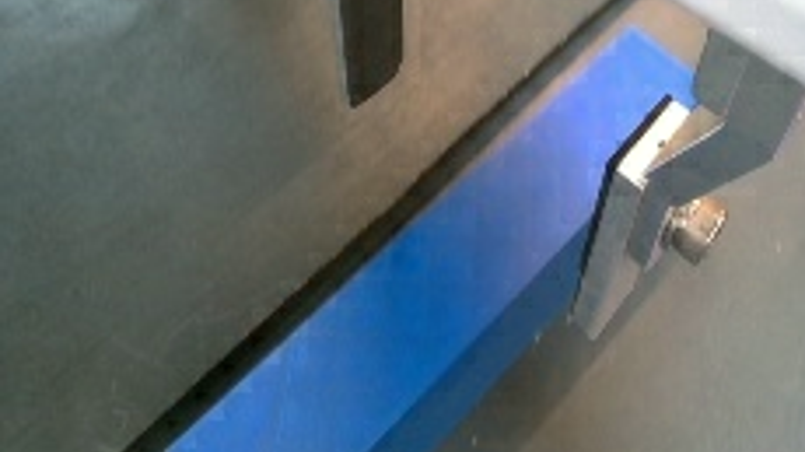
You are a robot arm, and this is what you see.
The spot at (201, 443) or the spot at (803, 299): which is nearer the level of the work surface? spot at (803, 299)
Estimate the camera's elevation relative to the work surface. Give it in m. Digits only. 0.178
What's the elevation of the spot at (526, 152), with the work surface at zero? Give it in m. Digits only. 0.037
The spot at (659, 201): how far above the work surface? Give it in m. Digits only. 0.087
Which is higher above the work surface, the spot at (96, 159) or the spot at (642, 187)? spot at (642, 187)
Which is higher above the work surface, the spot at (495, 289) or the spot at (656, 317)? spot at (495, 289)
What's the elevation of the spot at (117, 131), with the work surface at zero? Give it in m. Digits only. 0.054
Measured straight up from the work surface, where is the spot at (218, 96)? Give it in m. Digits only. 0.049
